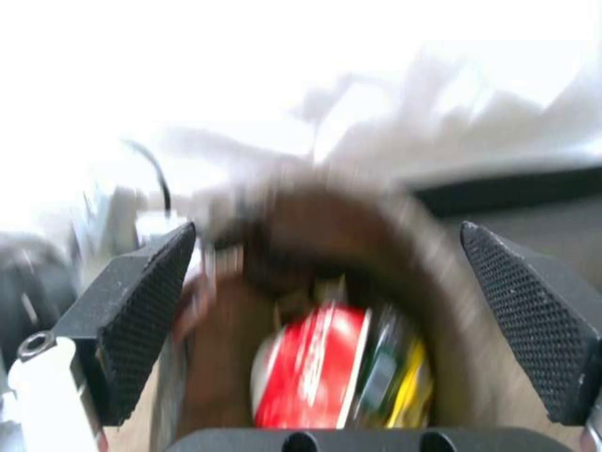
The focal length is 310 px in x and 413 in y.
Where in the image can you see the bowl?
(310, 370)

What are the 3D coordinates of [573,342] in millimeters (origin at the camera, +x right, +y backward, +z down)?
(67, -74, 22)

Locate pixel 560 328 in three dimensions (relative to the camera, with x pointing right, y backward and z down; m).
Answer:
(0.067, -0.078, 0.020)

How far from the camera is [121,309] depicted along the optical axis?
0.074 metres

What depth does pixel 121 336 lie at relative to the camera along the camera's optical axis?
74mm

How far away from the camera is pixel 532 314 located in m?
0.087

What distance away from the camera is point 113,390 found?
2.80 inches

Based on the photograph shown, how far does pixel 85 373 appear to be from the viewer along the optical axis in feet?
0.221

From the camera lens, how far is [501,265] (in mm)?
100

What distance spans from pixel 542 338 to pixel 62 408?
116 mm

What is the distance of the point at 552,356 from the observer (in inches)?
3.19

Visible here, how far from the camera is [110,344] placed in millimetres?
69
